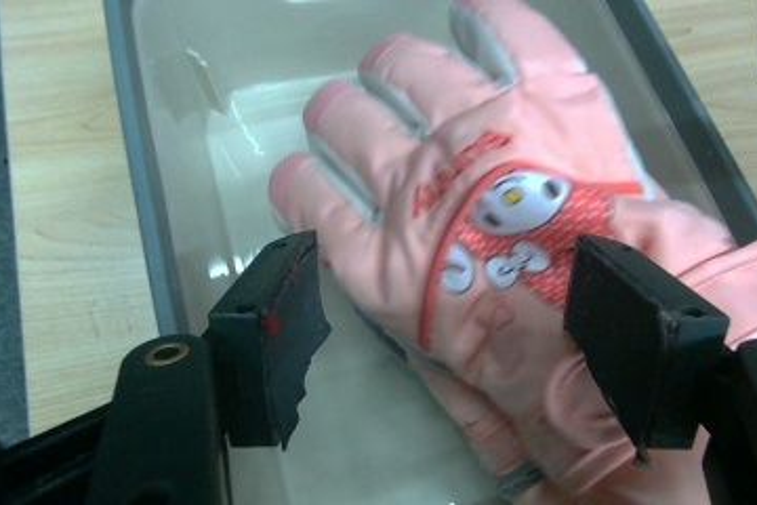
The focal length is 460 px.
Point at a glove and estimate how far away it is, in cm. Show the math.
Position in the image: (469, 163)
Endpoints: (429, 385), (638, 160)
Span in the image = sqrt((638 - 429)^2 + (385 - 160)^2) = 307 px
True span: about 8.4 cm
Depth = focal length * true span / span in the image = 460 * 8.4 / 307 = 12.6 cm
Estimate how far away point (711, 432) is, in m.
0.068
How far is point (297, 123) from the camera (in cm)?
23.5
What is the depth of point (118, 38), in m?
0.144
